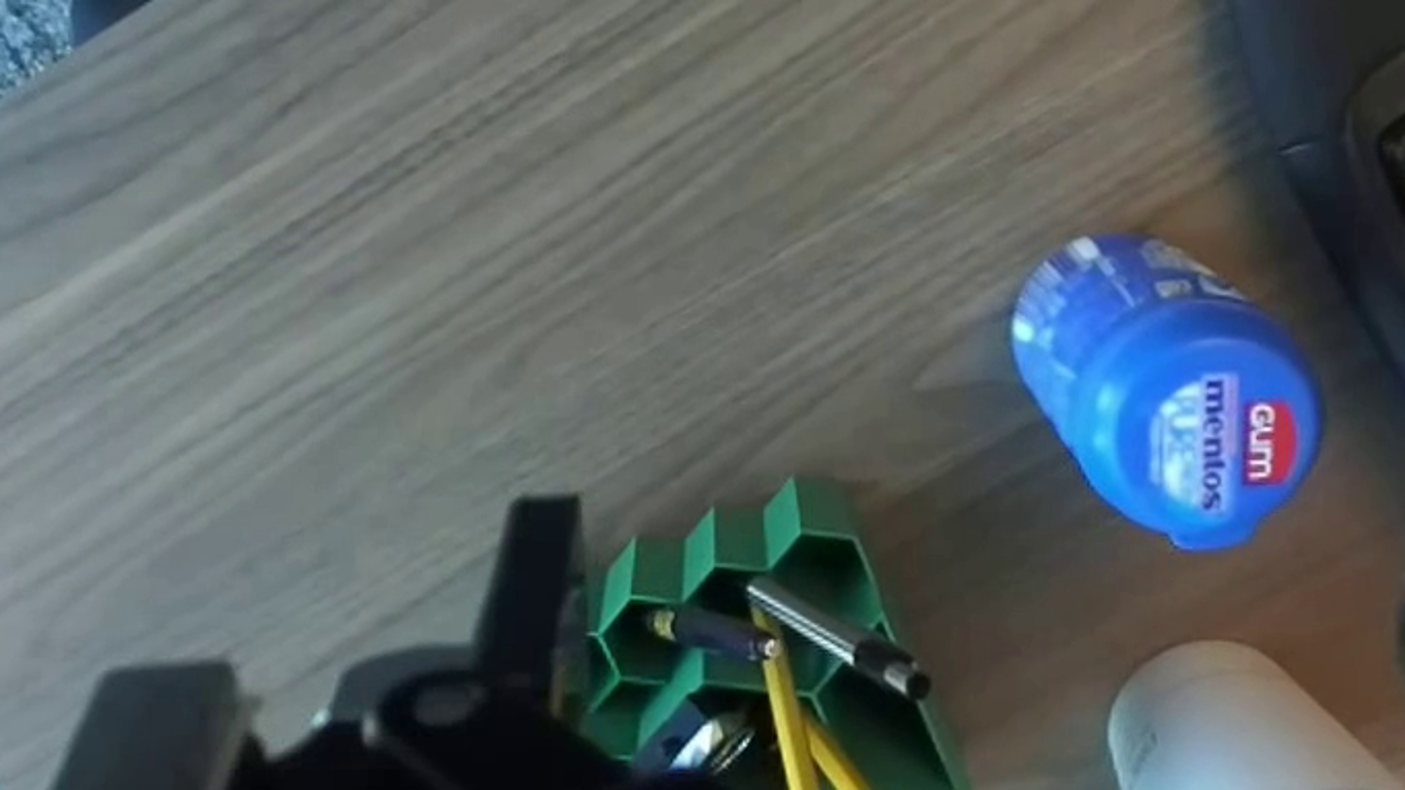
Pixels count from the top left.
[INFO] object width the bottle (millimeters): 54
[INFO] depth to the bottle (millimeters): 337
